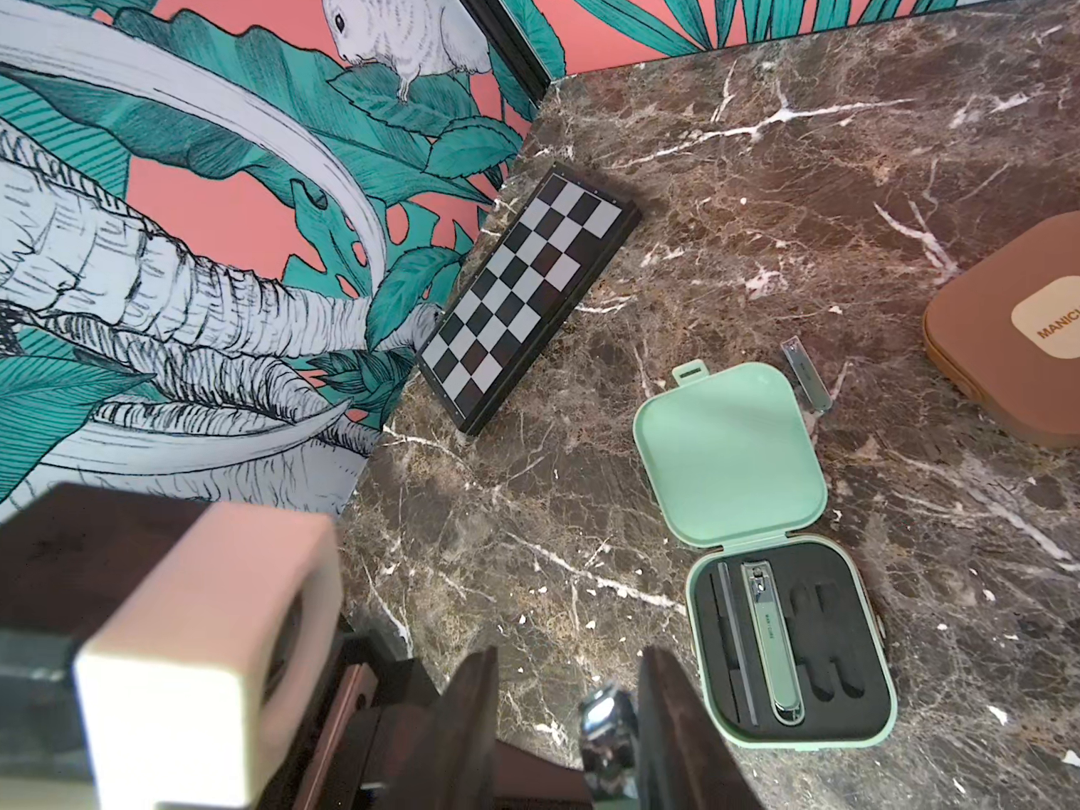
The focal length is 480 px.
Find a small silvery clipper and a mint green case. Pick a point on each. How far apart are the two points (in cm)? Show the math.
Small silvery clipper: pixel (806, 374), depth ≈ 35.1 cm
Mint green case: pixel (730, 451), depth ≈ 31.8 cm
Gap across the image ≈ 8.4 cm
Depth gap = 35.1 - 31.8 = 3.3 cm
Total distance = sqrt(gap across the image^2 + depth gap^2) = sqrt(8.4^2 + 3.3^2) = 9.0 cm
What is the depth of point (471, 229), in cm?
71.8
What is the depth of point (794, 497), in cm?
30.8
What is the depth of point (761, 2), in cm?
47.8
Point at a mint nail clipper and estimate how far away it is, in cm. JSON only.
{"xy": [774, 636], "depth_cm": 30.0}
